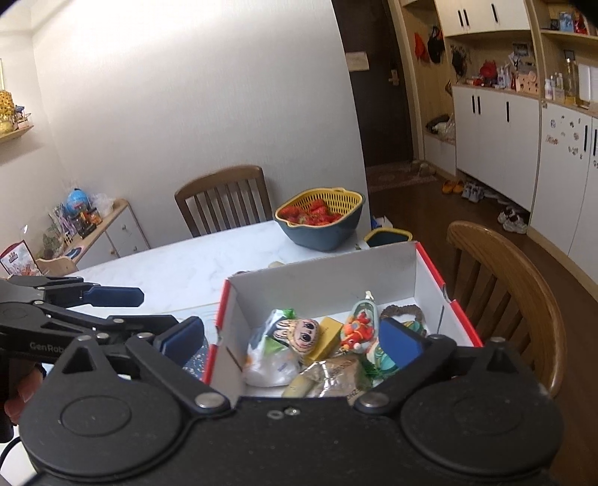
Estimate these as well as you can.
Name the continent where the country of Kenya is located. Africa
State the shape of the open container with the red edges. Rectangular
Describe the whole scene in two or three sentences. A dark gripper device is held over a white table in a home, with an open box of assorted small items in front of it. A basket of red fruit sits further back on the table, and wooden chairs stand around it. In the background are a dark door, white cabinets with shelves, and shoes on the floor.
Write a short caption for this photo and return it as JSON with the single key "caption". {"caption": "A gripper over an open box of small items on a white dining table"}
What distance is the surface at (331, 98) from the camera at (centimeters)? Maybe 120.3 centimeters.
